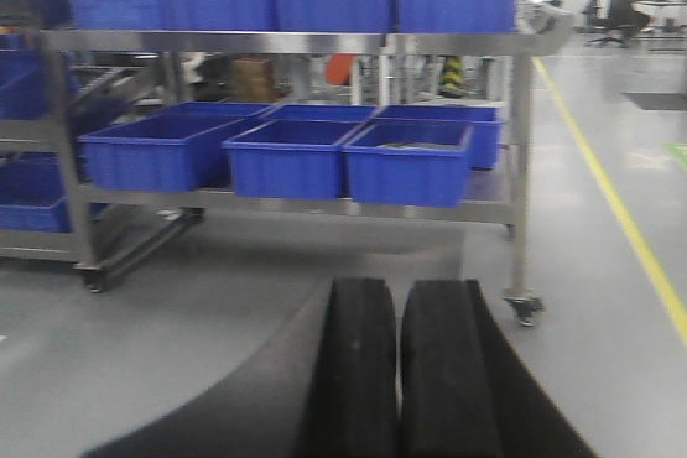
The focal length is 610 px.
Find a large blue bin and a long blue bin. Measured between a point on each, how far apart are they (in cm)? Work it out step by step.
Large blue bin: pixel (436, 3), depth ≈ 170.6 cm
Long blue bin: pixel (400, 161), depth ≈ 171.5 cm
Gap across the image ≈ 45.2 cm
Depth gap = 171.5 − 170.6 = 0.9 cm
Straight-line distance = √(gap across the image² + depth gap²) = √(45.2² + 0.9²) = 45.2 cm
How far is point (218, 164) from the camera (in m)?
2.042
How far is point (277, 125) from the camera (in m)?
2.194
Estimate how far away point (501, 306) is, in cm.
197.8
